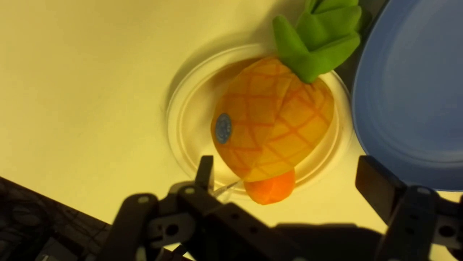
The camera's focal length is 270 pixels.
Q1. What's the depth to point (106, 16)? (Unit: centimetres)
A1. 20.9

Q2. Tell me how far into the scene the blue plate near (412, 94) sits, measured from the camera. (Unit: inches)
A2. 9.5

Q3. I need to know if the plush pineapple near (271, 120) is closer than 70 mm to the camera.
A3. No.

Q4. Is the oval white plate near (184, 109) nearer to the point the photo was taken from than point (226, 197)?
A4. Yes.

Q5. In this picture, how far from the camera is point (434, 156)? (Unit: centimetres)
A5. 27.0

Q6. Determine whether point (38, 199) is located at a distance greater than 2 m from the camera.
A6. No.

